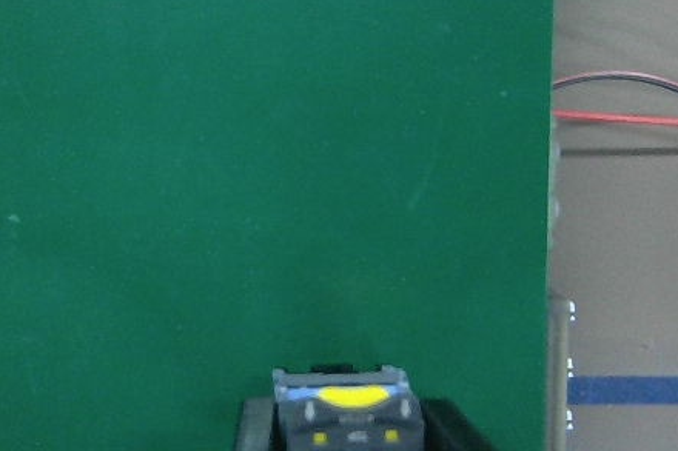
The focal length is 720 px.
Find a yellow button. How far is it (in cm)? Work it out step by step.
Position in the image: (344, 396)
Opposite edges: (321, 398), (389, 396)
Span in pixels = √((389 - 321)² + (398 - 396)²) = 68 px
Physical span ≈ 1.5 cm
Distance = focal length × physical span / span in pixels = 720 × 1.5 / 68 = 15.9 cm
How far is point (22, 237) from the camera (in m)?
0.177
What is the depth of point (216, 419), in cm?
18.0
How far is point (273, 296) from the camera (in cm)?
17.7
